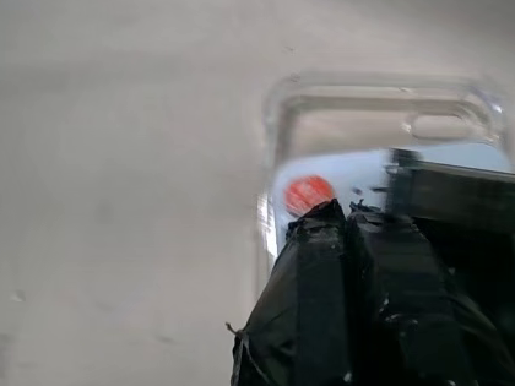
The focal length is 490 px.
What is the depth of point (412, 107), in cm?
12.5
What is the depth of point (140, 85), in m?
0.123
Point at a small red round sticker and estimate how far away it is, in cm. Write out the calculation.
Position in the image: (309, 190)
Opposite edges: (285, 204), (327, 181)
Span in the image = √((327 - 285)² + (204 - 181)²) = 48 px
Real span ≈ 1.1 cm
Distance from the camera = focal length × real span / span in the image = 490 × 1.1 / 48 = 11.2 cm
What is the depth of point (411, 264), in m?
0.070
